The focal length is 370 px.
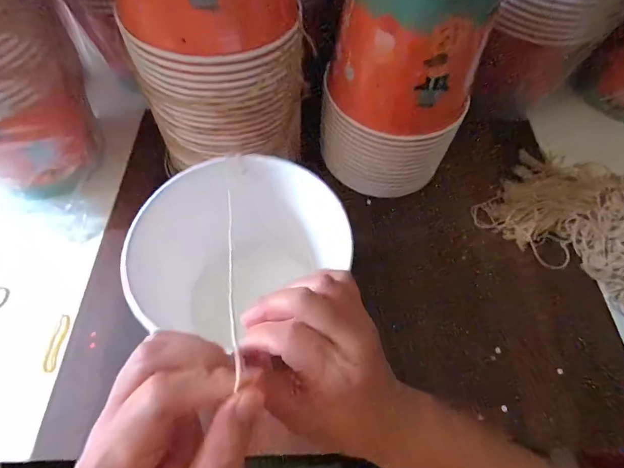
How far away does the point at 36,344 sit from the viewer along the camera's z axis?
374 millimetres

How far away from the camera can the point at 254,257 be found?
354mm

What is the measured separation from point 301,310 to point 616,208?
42.7 cm

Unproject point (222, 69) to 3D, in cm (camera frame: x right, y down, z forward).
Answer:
(-7.8, -14.5, 31.9)

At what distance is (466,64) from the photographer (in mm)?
326

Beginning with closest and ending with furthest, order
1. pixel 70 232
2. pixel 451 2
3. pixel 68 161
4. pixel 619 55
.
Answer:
1. pixel 451 2
2. pixel 68 161
3. pixel 70 232
4. pixel 619 55

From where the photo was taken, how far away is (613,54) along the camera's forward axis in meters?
0.505

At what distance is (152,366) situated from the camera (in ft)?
0.553

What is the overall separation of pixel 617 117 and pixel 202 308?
662 millimetres

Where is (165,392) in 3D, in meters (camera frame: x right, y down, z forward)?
(-0.061, 0.065, 0.162)

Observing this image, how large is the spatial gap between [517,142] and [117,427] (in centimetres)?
52.9

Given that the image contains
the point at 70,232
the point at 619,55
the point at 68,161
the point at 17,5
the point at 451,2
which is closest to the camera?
the point at 451,2

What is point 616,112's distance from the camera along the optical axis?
0.555 m

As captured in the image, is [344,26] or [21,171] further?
[21,171]

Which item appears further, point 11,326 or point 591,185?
point 591,185

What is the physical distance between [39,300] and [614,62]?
791 mm

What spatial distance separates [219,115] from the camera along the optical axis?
1.142 feet

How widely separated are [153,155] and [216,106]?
0.198 m

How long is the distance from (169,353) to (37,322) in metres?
0.300

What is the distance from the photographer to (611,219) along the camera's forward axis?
0.422 meters

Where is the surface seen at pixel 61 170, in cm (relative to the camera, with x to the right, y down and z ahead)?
(-25.5, -6.6, 38.3)

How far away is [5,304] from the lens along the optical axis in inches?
15.52

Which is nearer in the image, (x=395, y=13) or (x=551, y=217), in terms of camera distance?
(x=395, y=13)
